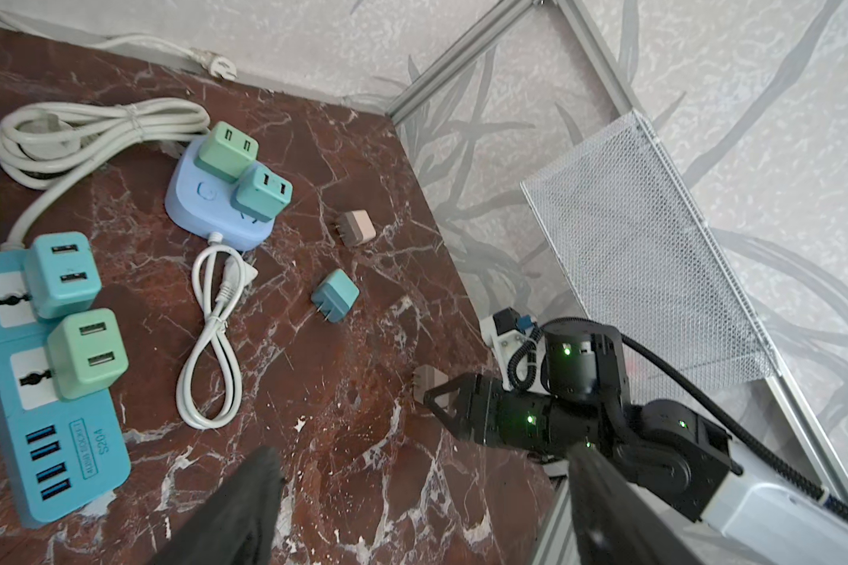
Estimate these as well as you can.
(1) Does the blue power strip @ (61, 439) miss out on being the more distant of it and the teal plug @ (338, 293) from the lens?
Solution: yes
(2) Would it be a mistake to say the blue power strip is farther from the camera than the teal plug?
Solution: yes
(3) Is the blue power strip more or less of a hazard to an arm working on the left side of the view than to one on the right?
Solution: more
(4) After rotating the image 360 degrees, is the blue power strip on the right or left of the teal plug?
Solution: left
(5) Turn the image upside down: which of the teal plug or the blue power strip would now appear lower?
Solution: the teal plug
